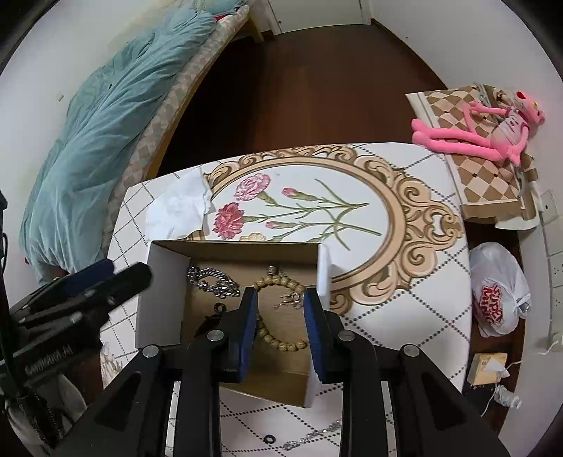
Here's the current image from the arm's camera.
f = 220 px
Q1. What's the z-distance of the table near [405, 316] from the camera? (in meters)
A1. About 0.173 meters

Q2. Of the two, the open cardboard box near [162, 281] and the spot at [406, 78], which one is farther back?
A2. The spot at [406, 78]

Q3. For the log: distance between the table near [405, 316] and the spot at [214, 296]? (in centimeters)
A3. About 20.4 centimeters

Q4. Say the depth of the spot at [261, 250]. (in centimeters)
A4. About 18.7 centimeters

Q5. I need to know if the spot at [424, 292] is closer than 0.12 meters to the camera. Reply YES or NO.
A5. NO

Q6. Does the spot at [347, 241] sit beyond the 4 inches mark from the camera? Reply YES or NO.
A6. YES

